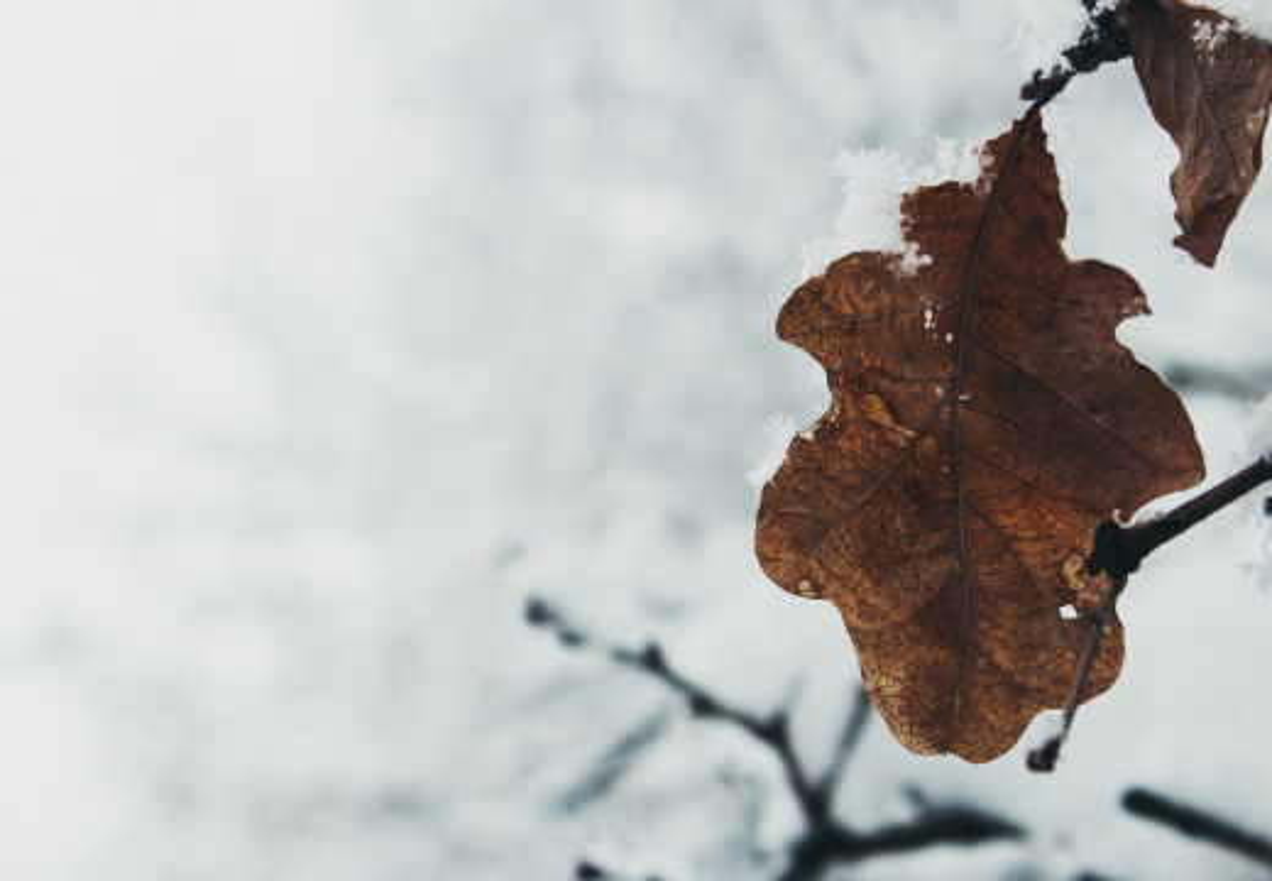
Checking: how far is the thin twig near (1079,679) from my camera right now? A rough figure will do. 117 mm
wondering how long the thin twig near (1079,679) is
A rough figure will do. 27 mm
